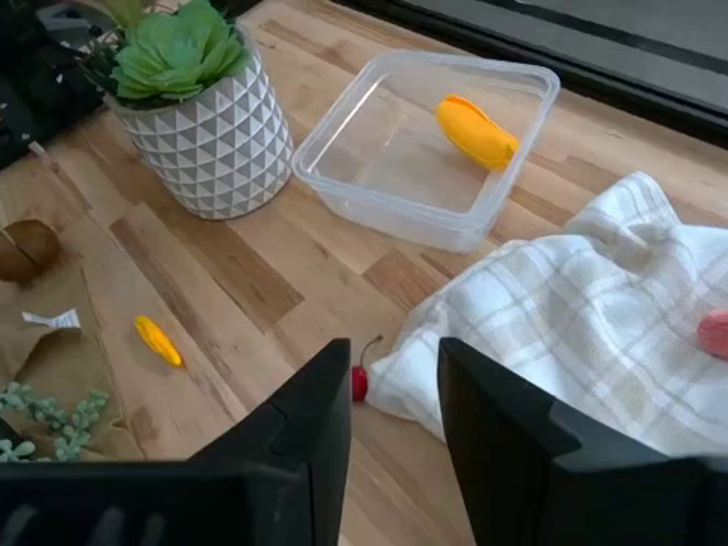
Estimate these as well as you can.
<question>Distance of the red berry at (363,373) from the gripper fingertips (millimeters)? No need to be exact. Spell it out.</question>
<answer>two hundred twenty-four millimetres</answer>
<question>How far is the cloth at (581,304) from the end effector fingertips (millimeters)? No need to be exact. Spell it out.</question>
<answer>two hundred thirty-five millimetres</answer>
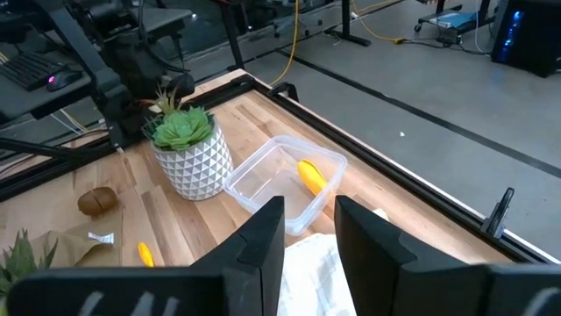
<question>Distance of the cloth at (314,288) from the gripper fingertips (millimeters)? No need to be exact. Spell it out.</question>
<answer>three hundred nine millimetres</answer>
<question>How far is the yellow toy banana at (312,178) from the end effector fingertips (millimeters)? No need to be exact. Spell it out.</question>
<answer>four hundred four millimetres</answer>
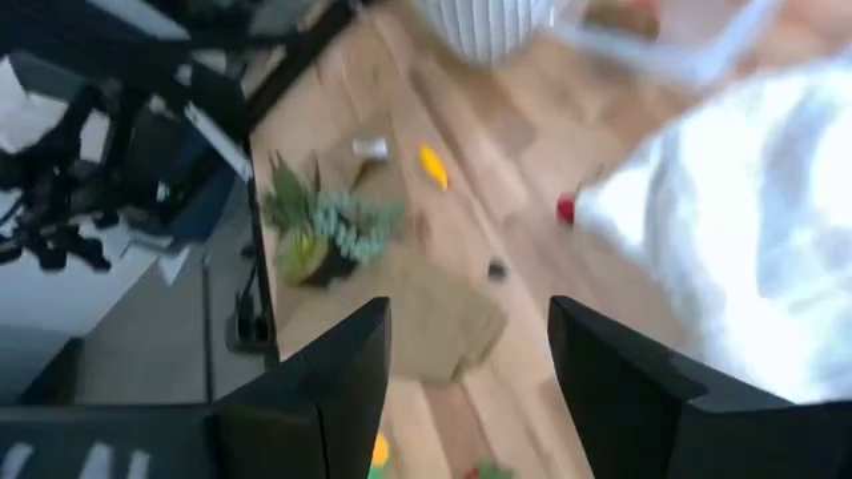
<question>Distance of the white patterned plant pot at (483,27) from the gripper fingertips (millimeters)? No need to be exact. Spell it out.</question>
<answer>three hundred ninety-six millimetres</answer>
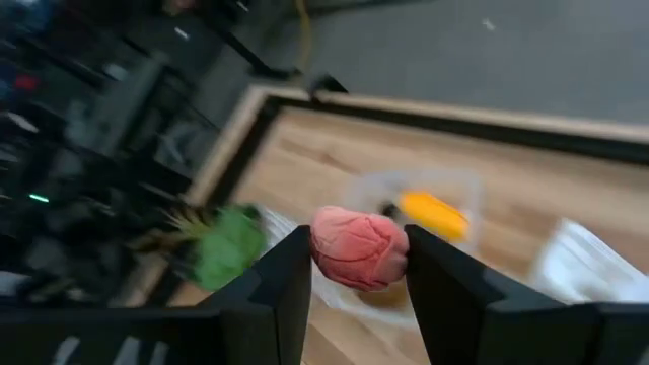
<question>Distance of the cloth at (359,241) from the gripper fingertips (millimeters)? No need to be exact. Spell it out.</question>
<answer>fifteen millimetres</answer>
